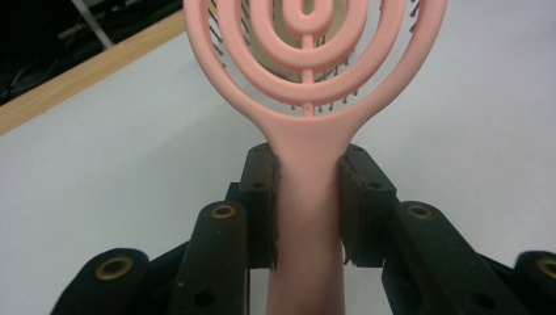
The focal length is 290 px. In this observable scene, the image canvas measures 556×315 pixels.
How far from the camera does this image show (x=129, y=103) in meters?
0.28

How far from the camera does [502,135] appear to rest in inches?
7.89

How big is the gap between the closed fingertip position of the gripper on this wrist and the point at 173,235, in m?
0.12

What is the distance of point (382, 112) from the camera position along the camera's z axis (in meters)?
0.23

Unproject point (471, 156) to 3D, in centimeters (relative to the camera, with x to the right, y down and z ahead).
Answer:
(13.3, -0.1, 19.4)

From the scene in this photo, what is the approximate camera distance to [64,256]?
0.20m

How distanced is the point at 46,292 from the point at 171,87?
194 millimetres

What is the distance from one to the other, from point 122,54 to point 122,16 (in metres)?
1.71

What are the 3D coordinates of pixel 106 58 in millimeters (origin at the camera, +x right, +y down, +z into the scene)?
(-227, -132, 375)

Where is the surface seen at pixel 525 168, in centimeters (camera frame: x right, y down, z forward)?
(16.1, 0.7, 18.5)

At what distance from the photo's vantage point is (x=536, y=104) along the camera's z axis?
211 millimetres

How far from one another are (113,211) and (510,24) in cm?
38.4

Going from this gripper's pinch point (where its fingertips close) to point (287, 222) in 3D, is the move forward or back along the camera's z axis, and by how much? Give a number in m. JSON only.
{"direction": "back", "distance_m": 0.030}

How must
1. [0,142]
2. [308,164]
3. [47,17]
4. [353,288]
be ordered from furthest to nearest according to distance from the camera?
[47,17] → [0,142] → [353,288] → [308,164]

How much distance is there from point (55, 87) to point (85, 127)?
5.38 inches

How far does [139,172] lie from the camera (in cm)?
23.1

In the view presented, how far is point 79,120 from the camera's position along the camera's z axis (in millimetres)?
281

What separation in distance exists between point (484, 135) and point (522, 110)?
3.9 centimetres

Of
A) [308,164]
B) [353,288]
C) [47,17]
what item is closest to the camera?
[308,164]

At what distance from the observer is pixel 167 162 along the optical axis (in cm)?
23.2

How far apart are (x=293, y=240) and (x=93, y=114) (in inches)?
11.09

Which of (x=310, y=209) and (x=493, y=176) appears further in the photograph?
(x=493, y=176)

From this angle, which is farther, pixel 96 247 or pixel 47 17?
pixel 47 17

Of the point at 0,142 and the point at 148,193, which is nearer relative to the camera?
the point at 148,193

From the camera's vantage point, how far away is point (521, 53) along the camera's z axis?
24.3cm

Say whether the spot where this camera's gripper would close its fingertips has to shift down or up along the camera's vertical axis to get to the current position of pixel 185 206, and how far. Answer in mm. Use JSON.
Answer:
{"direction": "down", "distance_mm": 28}

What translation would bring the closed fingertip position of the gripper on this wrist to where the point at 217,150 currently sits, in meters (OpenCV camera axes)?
(-0.059, -0.014, 0.118)
